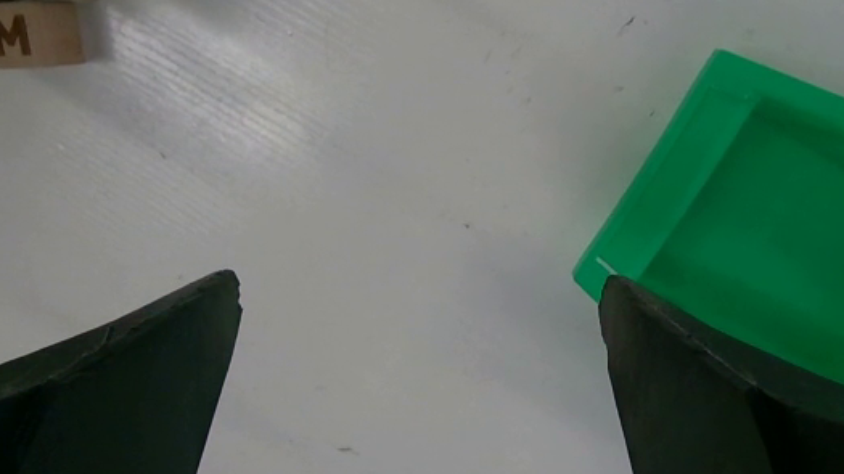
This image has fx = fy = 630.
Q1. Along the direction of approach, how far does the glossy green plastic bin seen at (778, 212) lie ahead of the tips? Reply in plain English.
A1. 5 in ahead.

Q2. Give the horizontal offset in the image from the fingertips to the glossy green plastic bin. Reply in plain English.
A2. 7 in to the right, approximately.

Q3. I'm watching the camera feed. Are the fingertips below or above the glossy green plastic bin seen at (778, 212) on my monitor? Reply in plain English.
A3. The fingertips appear below the glossy green plastic bin seen at (778, 212) in the 2D image.

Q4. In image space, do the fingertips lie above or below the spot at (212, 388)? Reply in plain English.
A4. In the picture, the fingertips are above the spot at (212, 388).

